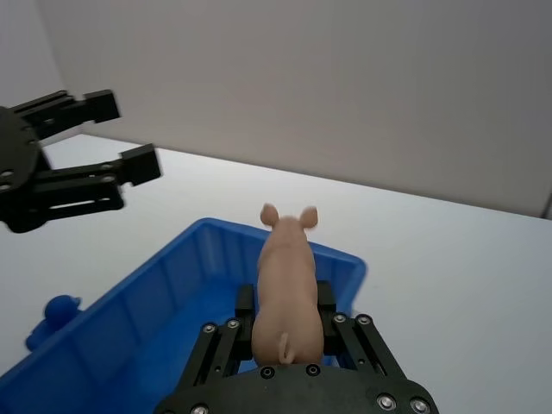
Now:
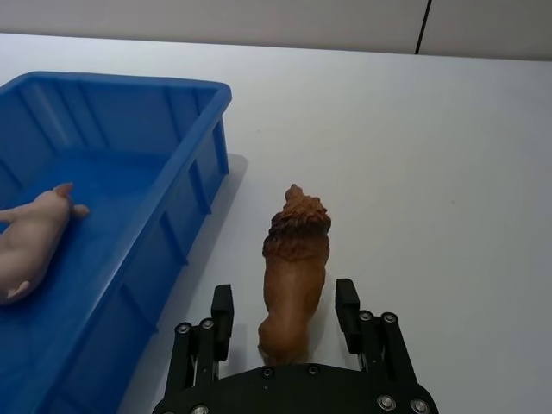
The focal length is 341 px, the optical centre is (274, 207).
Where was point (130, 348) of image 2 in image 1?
out of view
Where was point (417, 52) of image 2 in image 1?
[543, 216]
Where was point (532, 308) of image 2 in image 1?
out of view
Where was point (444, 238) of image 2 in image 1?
out of view
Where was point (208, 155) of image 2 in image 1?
hidden
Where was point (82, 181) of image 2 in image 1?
[222, 311]
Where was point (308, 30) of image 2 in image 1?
[428, 182]
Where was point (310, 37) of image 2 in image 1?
[429, 188]
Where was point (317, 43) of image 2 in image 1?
[436, 194]
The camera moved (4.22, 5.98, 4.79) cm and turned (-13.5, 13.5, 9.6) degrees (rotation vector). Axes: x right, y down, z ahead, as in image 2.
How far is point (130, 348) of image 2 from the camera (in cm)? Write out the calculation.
In image 1: out of view, so can't triangulate
Estimated depth: about 17.1 cm
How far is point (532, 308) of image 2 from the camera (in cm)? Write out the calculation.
In image 1: out of view, so can't triangulate
Estimated depth: about 20.0 cm
